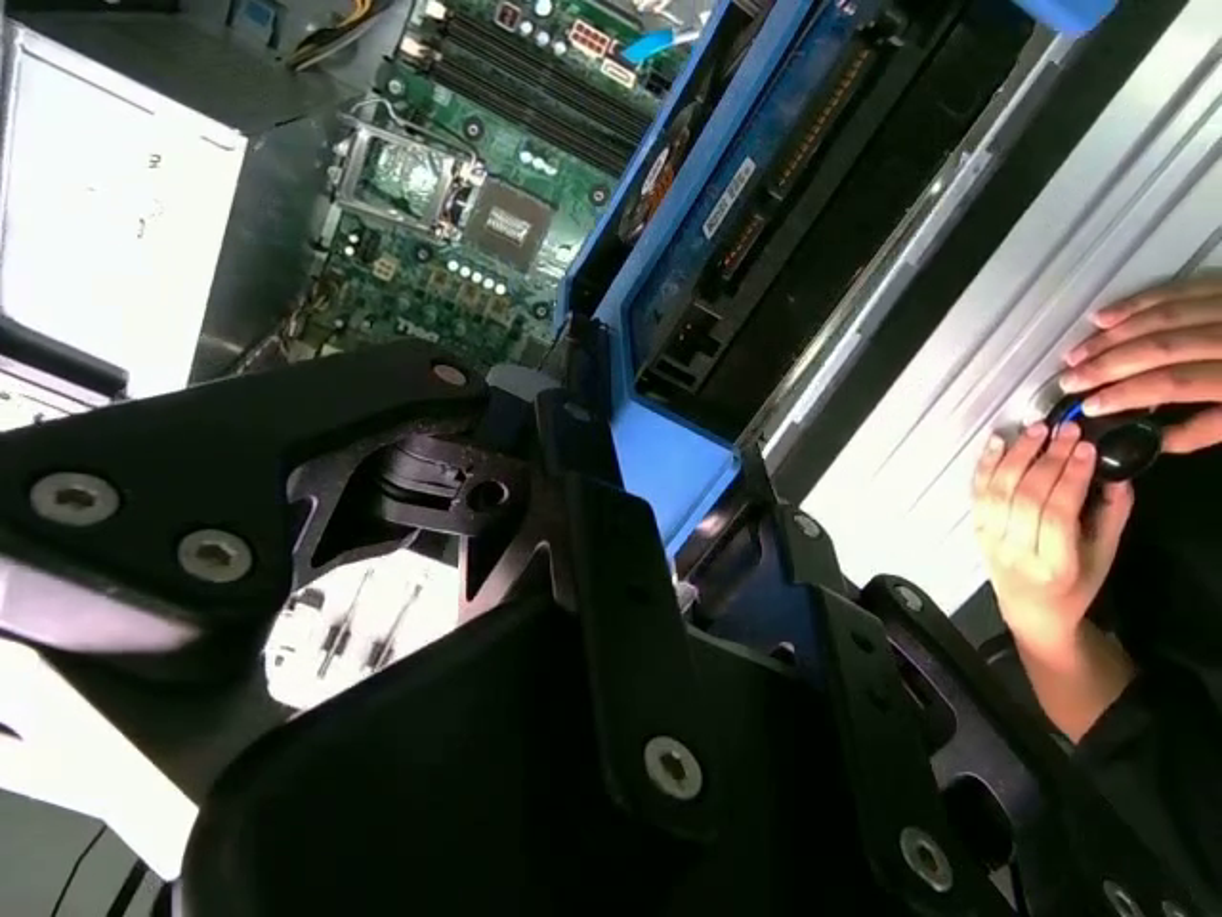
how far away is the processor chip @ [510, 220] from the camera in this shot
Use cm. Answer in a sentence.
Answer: The distance from the camera to the processor chip @ [510, 220] is 41.8 cm.
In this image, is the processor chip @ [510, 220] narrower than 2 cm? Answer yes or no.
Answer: No
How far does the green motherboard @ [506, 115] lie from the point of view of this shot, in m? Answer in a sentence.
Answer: From the lens, the green motherboard @ [506, 115] is about 0.387 m away.
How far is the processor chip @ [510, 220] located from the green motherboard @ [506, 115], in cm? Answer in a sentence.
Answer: Measured point to point, the processor chip @ [510, 220] and the green motherboard @ [506, 115] are 5.4 cm apart.
